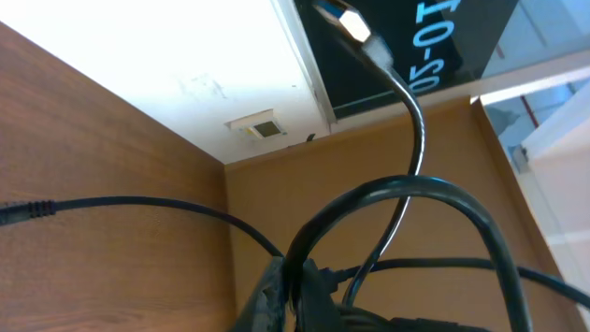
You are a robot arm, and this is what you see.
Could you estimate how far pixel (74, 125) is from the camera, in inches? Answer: 19.8 inches
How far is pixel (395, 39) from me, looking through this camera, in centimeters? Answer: 66.9 centimeters
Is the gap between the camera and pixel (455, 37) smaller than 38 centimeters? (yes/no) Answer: no
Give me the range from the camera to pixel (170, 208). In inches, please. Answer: 27.1 inches
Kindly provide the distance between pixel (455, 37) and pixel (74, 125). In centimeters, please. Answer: 79.9 centimeters
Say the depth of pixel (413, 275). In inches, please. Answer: 30.1 inches
